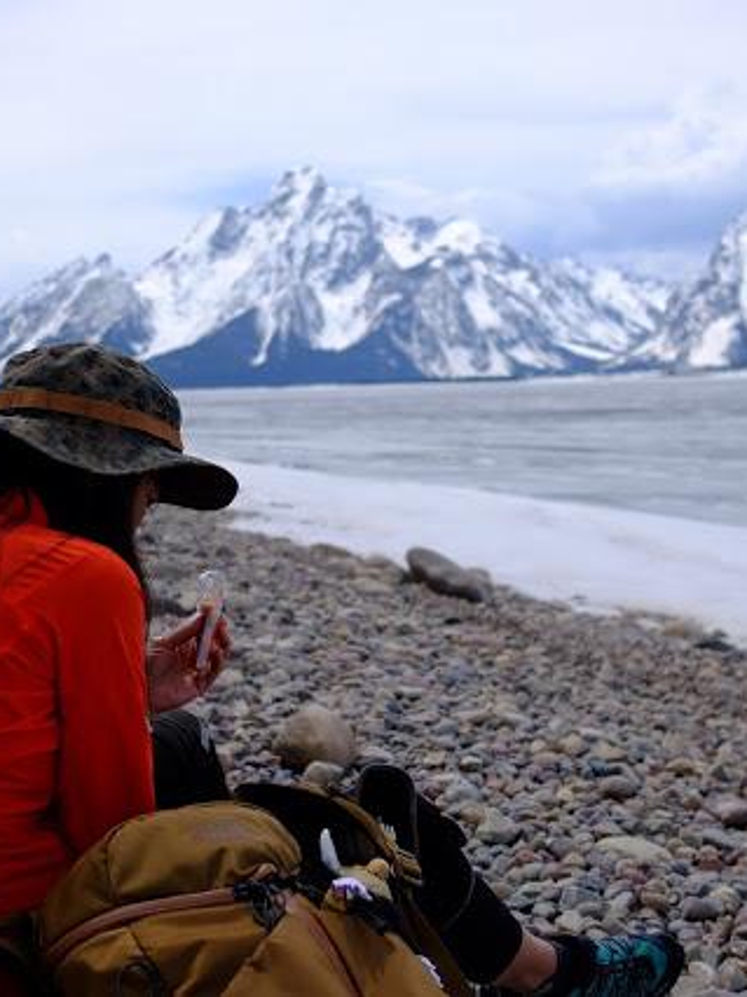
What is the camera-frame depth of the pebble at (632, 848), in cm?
664.1
